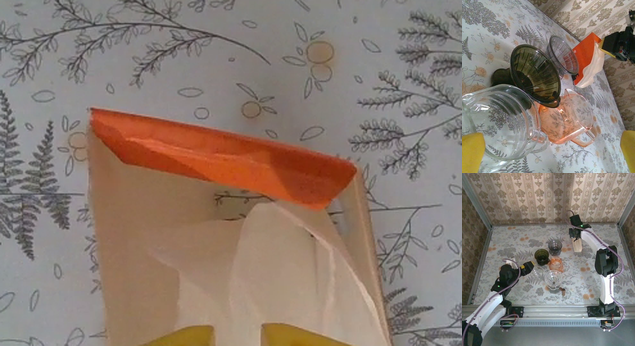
range to the tan filter box seen at (145, 249): 0.210m.
the white coffee filter seen at (267, 267) observed depth: 0.206m.
the spot at pixel (379, 167) depth: 0.226m.
the spot at pixel (358, 143) z-depth: 0.227m.
